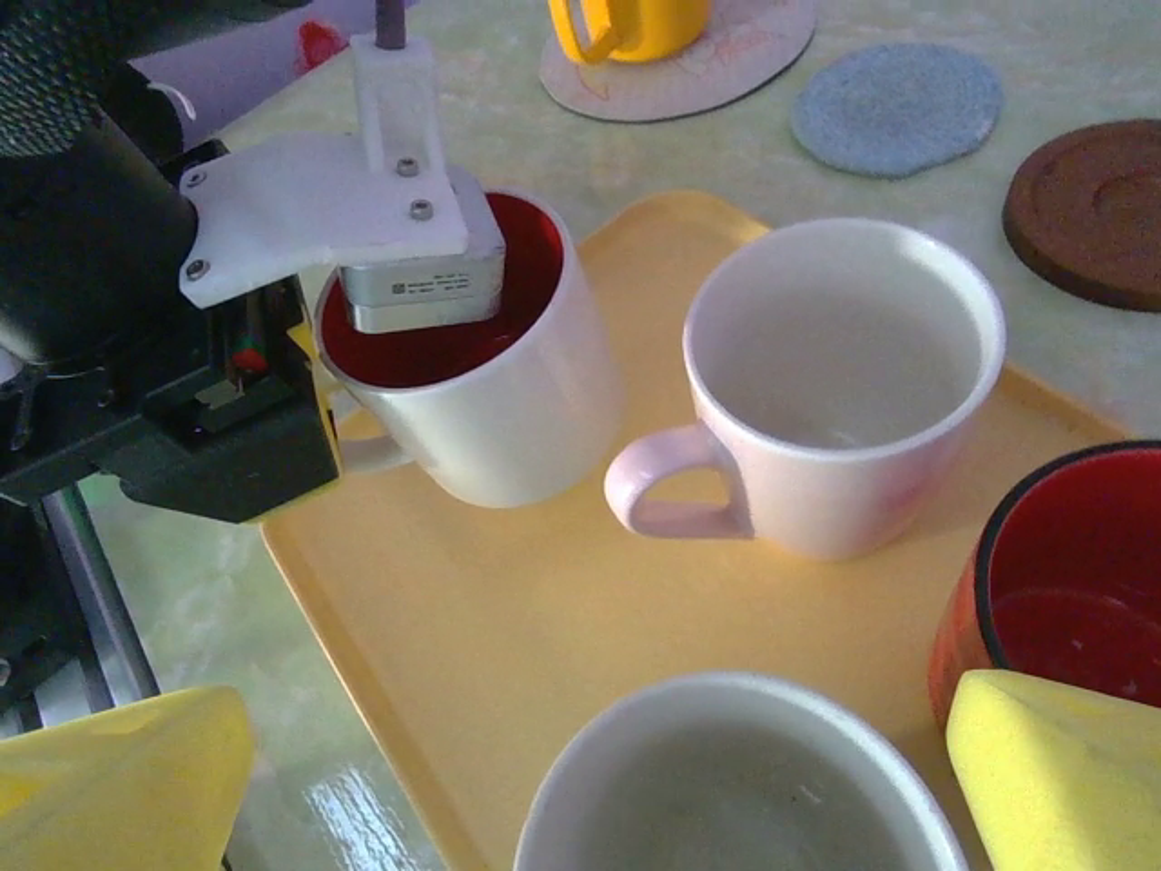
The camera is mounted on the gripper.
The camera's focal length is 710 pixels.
Seen from the camera, does reaching the red cup at 1062,581 from its left put the hand between the plain white cup at 744,782 and the red cup at 1062,581? Answer in JSON.
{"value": "yes"}

To drag the pinkish white cup at 844,418 toward the middle of the image, which side of it do you hold, left or right? Answer in JSON.
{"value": "left"}

